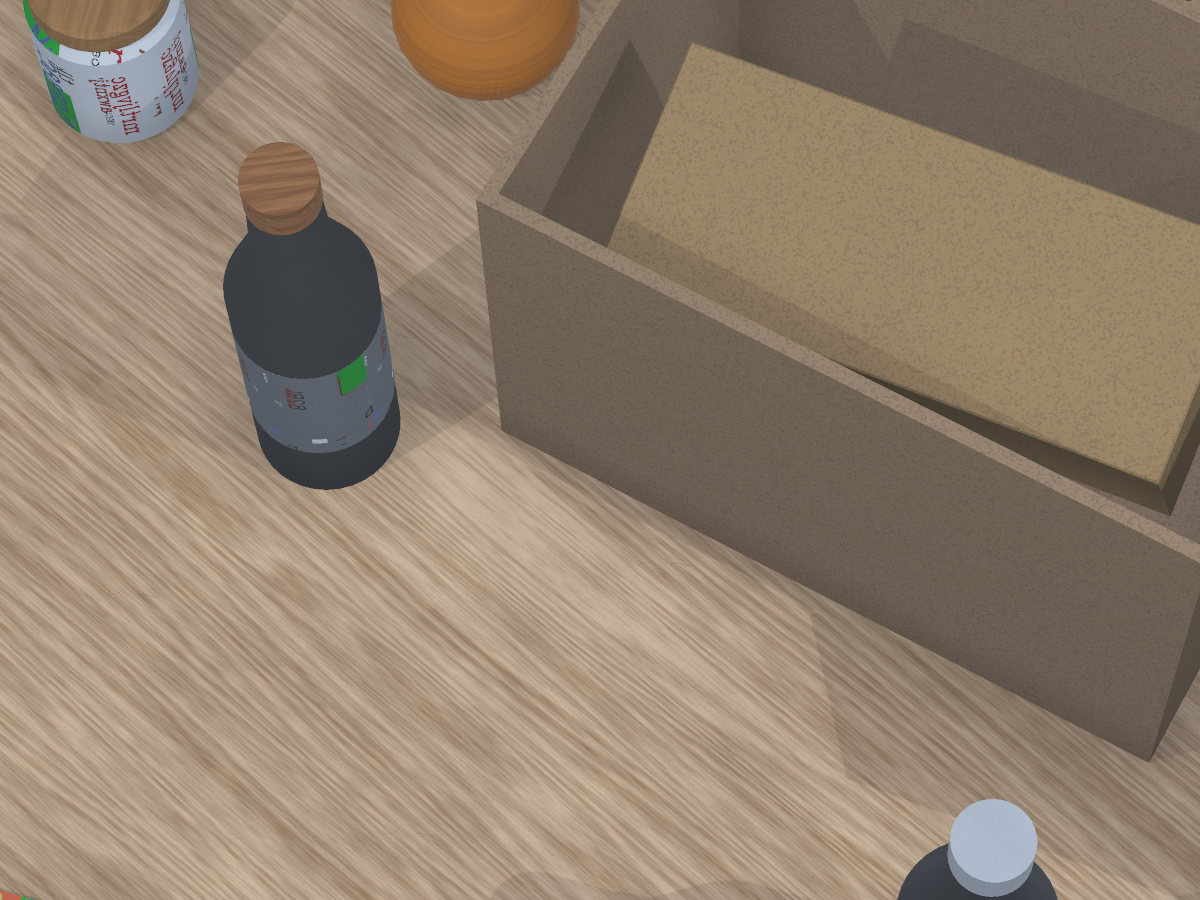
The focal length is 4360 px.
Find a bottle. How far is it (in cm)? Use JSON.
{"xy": [309, 328], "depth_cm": 166.6}
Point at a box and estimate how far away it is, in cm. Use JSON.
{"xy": [932, 270], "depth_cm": 161.1}
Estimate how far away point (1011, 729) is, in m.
1.757
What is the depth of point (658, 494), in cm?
177.9
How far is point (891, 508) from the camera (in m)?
1.658
